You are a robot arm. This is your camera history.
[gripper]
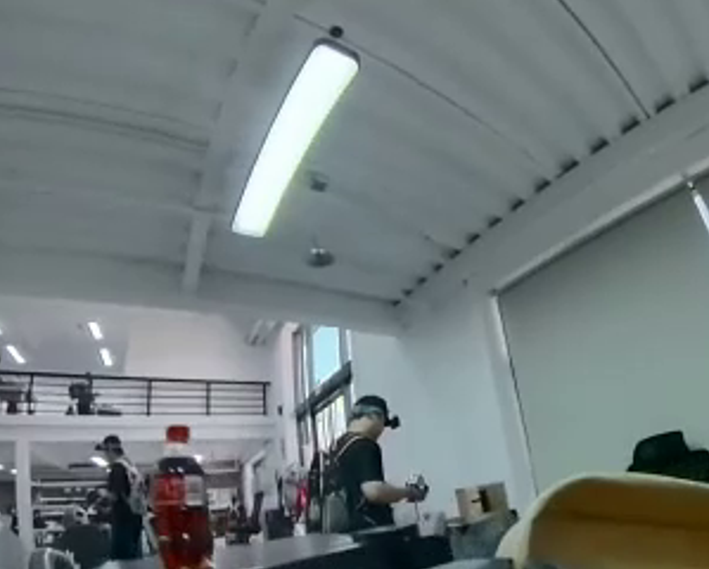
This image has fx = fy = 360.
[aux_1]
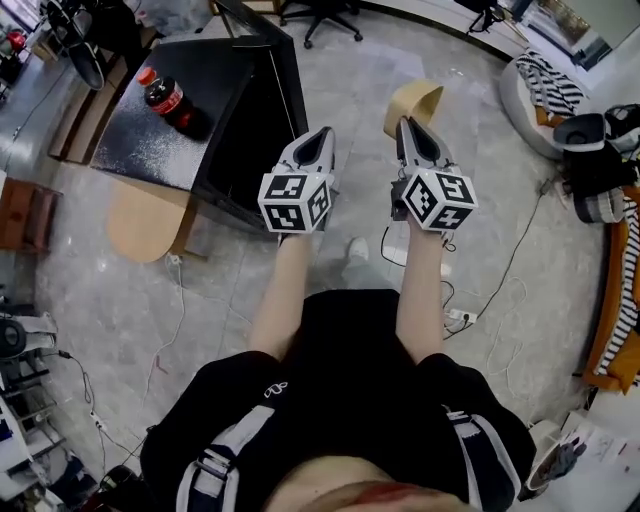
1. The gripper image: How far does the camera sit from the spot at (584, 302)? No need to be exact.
Approximately 2.2 m
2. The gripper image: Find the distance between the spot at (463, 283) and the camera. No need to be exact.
Approximately 3.1 m
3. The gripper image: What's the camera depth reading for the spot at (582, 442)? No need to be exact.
Approximately 1.9 m
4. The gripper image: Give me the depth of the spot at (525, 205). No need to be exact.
Approximately 2.6 m
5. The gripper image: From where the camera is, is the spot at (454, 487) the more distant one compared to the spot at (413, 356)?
No
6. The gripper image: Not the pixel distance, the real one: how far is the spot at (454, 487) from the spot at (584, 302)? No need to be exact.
Approximately 2.0 m
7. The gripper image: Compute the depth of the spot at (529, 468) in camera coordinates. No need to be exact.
Approximately 2.2 m
